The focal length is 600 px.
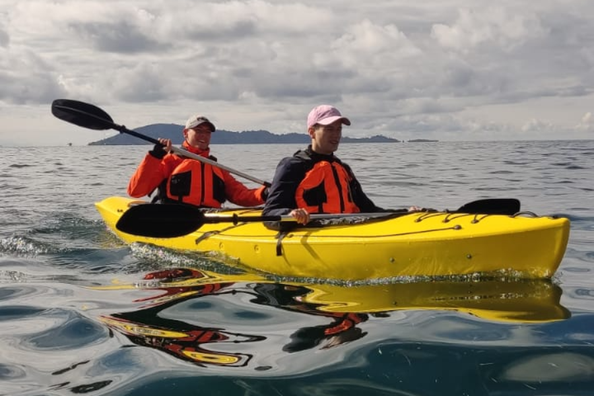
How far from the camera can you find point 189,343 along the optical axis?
3336mm

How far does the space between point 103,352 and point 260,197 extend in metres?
4.53

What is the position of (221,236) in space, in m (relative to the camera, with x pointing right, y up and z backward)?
(-0.74, -0.38, -5.87)

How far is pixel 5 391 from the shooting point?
2.71m

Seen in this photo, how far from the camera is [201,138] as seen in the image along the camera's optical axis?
23.8ft

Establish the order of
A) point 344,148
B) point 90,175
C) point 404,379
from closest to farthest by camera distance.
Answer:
point 404,379
point 90,175
point 344,148

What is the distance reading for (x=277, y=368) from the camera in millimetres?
2902

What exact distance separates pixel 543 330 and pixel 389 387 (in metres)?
1.23

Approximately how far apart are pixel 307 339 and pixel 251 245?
7.16 ft

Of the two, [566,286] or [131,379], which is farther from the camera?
[566,286]

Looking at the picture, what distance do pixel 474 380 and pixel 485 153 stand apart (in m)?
30.4

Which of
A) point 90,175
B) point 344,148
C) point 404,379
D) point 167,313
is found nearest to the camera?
point 404,379

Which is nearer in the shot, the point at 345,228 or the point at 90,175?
the point at 345,228

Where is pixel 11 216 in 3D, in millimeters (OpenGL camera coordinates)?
(-4687, -298, -9906)

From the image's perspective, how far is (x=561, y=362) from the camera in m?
2.90

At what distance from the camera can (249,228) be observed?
18.9 feet

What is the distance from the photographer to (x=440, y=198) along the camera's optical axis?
11.4 metres

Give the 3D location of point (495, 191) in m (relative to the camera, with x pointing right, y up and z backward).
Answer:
(4.02, 0.13, -12.22)

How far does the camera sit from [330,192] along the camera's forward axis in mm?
5578

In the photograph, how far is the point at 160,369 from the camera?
2.91 m

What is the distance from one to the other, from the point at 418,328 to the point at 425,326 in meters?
0.07

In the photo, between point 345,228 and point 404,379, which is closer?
point 404,379

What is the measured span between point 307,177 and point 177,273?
4.84 ft
